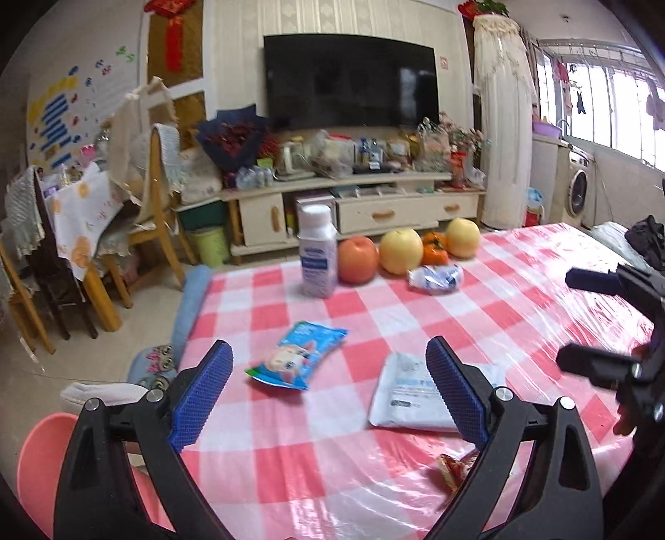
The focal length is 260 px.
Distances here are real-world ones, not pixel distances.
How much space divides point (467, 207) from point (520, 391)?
1.76m

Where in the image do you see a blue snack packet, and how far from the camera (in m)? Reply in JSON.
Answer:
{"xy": [296, 360], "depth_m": 0.243}

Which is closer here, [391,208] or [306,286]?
[306,286]

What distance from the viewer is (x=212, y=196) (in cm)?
132.8

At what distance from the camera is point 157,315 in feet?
3.60

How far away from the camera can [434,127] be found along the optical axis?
1478mm

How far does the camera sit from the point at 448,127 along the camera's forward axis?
5.212ft

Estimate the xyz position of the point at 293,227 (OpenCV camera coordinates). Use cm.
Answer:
(-20.8, -26.4, 149.2)

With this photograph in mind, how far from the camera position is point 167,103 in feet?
3.38

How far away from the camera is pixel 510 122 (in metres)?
1.26

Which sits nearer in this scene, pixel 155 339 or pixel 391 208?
pixel 155 339

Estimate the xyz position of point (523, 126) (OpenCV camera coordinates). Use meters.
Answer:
(1.407, -1.049, 1.203)

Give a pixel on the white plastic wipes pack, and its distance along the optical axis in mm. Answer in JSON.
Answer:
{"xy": [410, 395], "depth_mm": 214}

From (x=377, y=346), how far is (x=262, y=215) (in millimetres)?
1229

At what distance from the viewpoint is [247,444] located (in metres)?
0.19

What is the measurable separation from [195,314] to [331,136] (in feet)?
4.18

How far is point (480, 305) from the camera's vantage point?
0.34 meters

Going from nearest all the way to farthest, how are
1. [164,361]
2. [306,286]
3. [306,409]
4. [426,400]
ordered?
[426,400] → [306,409] → [306,286] → [164,361]

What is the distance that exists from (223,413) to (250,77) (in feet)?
5.78
